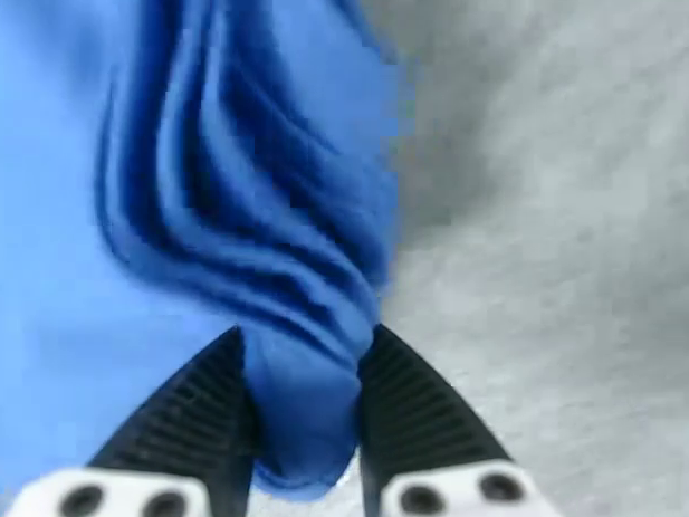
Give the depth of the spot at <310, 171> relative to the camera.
11.2 centimeters

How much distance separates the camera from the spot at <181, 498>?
7.4 centimeters

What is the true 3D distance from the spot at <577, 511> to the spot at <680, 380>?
6.5 centimeters

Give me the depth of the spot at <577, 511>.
18.1 centimeters

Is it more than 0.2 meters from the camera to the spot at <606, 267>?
no

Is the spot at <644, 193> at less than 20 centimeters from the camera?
yes

